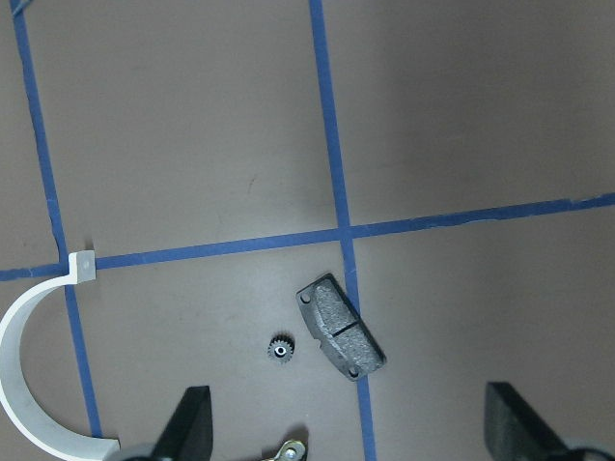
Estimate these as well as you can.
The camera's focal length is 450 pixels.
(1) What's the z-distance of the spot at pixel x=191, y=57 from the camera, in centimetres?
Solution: 35.6 cm
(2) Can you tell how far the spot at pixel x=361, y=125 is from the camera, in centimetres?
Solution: 35.4 cm
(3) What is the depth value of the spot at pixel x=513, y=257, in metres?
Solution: 0.358 m
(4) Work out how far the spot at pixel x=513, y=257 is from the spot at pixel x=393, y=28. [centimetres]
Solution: 20.3 cm
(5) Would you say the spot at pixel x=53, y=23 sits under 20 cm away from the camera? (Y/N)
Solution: N
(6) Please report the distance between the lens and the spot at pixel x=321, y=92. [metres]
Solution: 0.353 m
